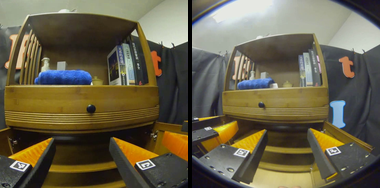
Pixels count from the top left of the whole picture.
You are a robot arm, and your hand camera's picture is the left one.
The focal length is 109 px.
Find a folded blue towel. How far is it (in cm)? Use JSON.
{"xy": [63, 77], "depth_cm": 33.5}
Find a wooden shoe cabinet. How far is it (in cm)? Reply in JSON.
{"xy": [82, 101], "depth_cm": 30.0}
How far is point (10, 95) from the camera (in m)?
0.284
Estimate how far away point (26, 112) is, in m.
0.283
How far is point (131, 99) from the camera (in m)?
0.312
